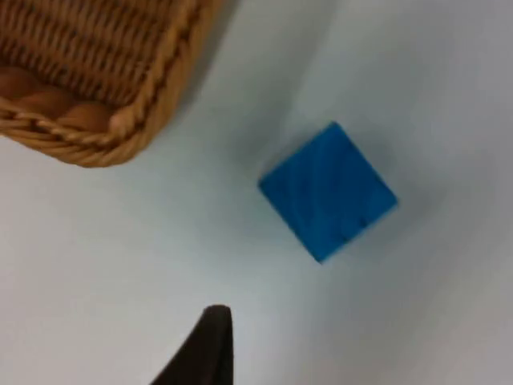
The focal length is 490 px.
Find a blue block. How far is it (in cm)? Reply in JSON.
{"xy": [328, 192], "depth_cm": 23.4}
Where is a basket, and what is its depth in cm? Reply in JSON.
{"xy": [97, 96], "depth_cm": 27.2}
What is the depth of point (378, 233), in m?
0.28
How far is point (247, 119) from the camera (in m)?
0.28
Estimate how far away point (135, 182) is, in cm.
28.2
